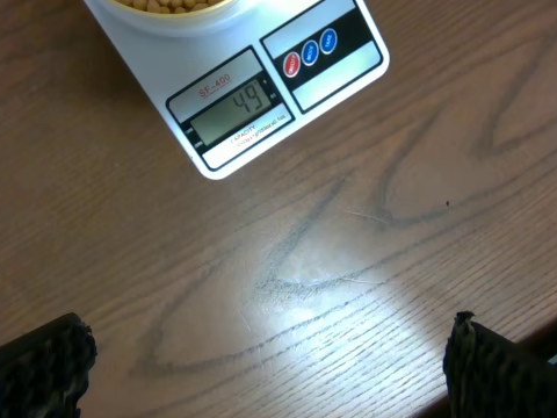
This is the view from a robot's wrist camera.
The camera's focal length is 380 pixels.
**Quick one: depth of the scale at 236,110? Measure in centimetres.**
24.8

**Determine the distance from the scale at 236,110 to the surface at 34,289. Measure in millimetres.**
192

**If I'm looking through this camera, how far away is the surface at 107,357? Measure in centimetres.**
27.6

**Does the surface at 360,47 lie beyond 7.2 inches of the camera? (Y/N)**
Y

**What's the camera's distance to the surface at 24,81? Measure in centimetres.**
25.0

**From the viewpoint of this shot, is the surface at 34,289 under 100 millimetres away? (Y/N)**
N

